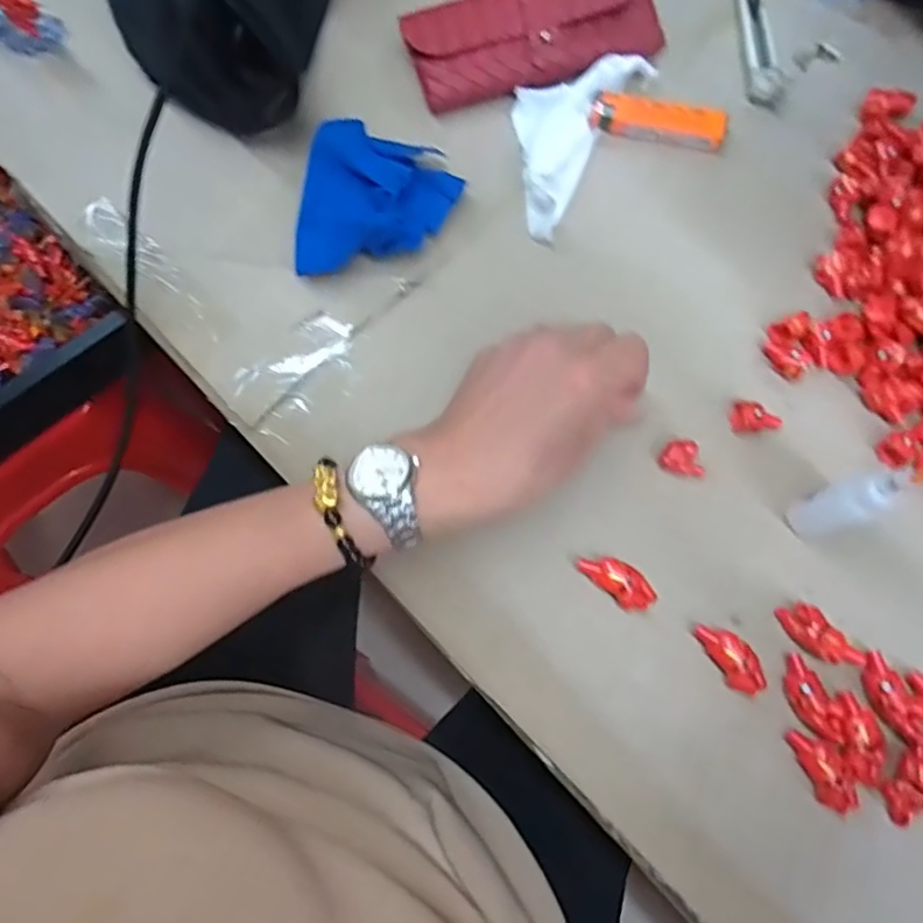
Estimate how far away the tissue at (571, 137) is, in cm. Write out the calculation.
Edges: (642, 57), (530, 234)
Physical span: about 12.9 cm
Apparent span = sqrt((642 - 530)^2 + (234 - 57)^2) = 209 px
Focal length: about 660 px
Depth = focal length * physical span / apparent span = 660 * 12.9 / 209 = 40.7 cm
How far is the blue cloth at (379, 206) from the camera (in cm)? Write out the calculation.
Edges: (302, 192), (463, 192)
Physical span: about 9.6 cm
Apparent span = 463 - 302 = 161 px
Depth = focal length * physical span / apparent span = 660 * 9.6 / 161 = 39.4 cm
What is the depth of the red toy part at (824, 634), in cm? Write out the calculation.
Edges: (792, 603), (859, 666)
Physical span: about 4.6 cm
Apparent span = sqrt((859 - 792)^2 + (666 - 603)^2) = 92 px
Depth = focal length * physical span / apparent span = 660 * 4.6 / 92 = 33.0 cm
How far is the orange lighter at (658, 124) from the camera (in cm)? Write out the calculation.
Edges: (591, 109), (728, 131)
Physical span: about 8.5 cm
Apparent span = sqrt((728 - 591)^2 + (131 - 109)^2) = 139 px
Depth = focal length * physical span / apparent span = 660 * 8.5 / 139 = 40.4 cm
